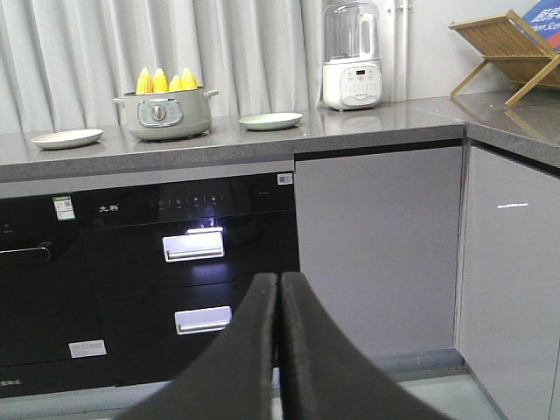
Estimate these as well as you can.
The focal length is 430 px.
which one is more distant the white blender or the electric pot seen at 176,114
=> It would be the white blender.
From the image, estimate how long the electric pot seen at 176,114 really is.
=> Somewhere around 0.2 m.
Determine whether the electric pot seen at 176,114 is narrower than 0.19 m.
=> yes
